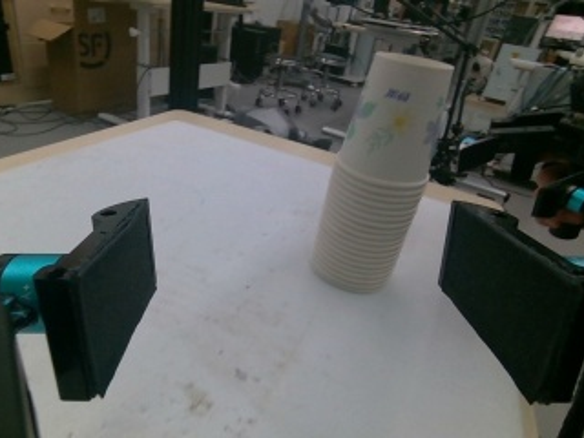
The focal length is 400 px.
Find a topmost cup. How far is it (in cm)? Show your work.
Location: (393, 132)
Opposite edges: (379, 177), (413, 57)
Size in pixels = √((413 - 379)² + (177 - 57)²) = 125 px
True size ≈ 8.0 cm
Depth = focal length × true size / size in pixels = 400 × 8.0 / 125 = 25.6 cm
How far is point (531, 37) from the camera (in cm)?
453.7
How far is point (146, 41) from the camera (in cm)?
203.7
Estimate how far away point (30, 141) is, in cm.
196.4
